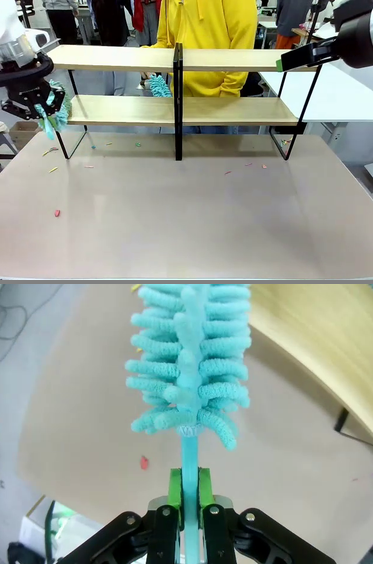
the spot at pixel (203,445) depth value: 39.2 cm.
the spot at pixel (41,412) depth: 35.6 cm.
additional distance the spot at pixel (364,466) beyond the spot at pixel (197,327): 34.5 cm.
